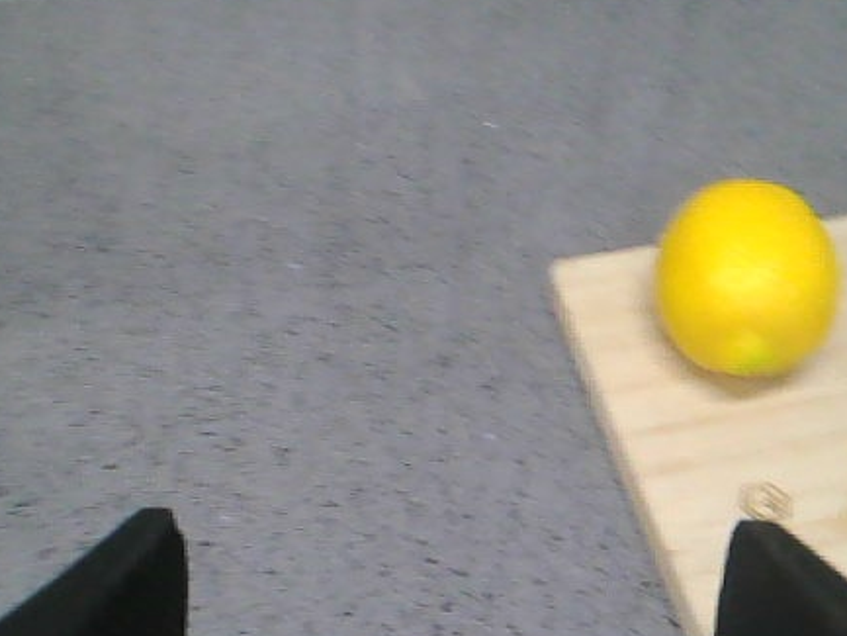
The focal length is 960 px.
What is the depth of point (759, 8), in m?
0.617
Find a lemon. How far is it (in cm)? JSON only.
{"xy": [748, 278], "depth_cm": 34.0}
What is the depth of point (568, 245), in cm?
45.7
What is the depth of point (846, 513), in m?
0.335
